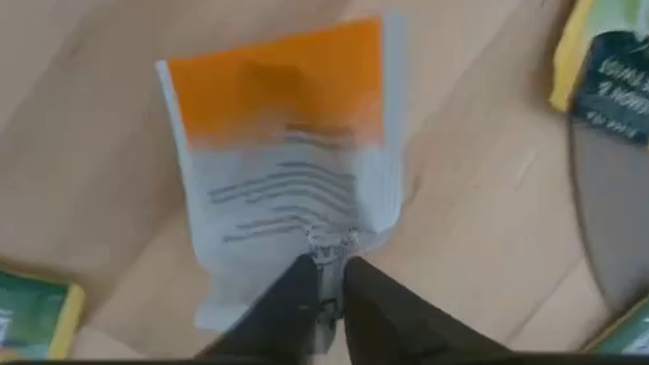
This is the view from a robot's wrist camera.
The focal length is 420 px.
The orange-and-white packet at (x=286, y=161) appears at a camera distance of 112 millimetres.
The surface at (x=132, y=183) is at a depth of 114 millimetres.
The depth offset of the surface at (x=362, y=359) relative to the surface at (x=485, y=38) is -52 millimetres.
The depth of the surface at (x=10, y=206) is 105 millimetres.
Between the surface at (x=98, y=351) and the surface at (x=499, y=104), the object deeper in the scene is the surface at (x=499, y=104).
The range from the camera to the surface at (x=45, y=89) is 102 millimetres.
